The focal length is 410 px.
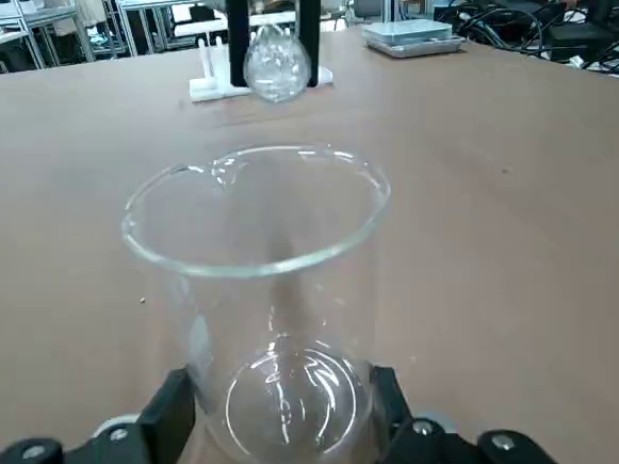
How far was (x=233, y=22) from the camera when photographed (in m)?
0.213

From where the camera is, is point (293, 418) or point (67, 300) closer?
point (293, 418)

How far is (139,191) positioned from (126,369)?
19.5 cm

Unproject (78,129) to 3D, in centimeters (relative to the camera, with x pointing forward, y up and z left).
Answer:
(53.6, 13.4, 30.3)

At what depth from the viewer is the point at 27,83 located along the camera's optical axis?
2.743 feet

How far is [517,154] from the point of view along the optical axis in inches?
14.31

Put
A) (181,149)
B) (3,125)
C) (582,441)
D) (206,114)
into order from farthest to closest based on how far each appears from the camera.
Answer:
(3,125) → (206,114) → (181,149) → (582,441)

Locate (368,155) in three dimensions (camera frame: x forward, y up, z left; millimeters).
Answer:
(388, 72, -55)

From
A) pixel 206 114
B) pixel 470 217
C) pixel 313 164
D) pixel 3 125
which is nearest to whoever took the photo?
pixel 470 217

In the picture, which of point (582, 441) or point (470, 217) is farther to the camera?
point (470, 217)

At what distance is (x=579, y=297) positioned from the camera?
0.210 metres

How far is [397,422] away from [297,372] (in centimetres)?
7.6

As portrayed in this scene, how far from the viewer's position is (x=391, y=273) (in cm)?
23.9

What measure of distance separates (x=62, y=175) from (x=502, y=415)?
1.401 ft

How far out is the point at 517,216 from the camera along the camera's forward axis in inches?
11.01

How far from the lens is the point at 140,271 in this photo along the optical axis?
26.0cm

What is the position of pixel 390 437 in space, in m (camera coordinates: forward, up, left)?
(0.110, -0.055, -0.022)

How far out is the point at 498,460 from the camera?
0.297ft

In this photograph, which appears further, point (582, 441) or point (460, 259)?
point (460, 259)

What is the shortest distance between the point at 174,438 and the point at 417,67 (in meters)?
0.680

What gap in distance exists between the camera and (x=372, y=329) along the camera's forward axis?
8.02 inches

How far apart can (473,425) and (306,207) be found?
0.406 ft

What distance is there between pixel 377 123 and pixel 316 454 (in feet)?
1.246
